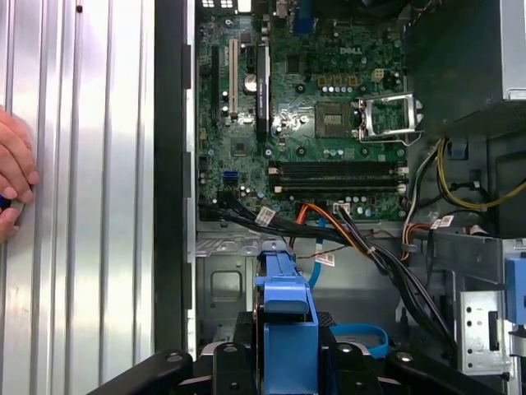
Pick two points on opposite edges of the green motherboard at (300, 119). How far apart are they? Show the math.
Real size ≈ 20.3 cm
Opposite edges: (300, 202), (302, 35)
Apparent size = √((302 − 300)² + (202 − 35)²) = 167 px
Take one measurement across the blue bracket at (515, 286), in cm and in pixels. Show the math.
Real size ≈ 4.6 cm
Opposite edges: (515, 258), (515, 323)
Apparent size = 323 − 258 = 65 px
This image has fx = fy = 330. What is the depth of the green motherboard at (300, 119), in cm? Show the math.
Distance = focal length × real size ÷ apparent size = 330 × 20.3 ÷ 167 = 40.1 cm
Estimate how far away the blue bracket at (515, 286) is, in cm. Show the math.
Distance = focal length × real size ÷ apparent size = 330 × 4.6 ÷ 65 = 23.4 cm
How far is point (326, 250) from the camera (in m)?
0.340
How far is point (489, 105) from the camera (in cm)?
26.4
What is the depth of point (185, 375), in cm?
10.4
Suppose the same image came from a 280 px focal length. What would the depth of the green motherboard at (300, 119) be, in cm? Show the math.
Distance = focal length × real size ÷ apparent size = 280 × 20.3 ÷ 167 = 34.0 cm
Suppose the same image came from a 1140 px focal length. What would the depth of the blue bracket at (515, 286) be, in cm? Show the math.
Distance = focal length × real size ÷ apparent size = 1140 × 4.6 ÷ 65 = 80.7 cm
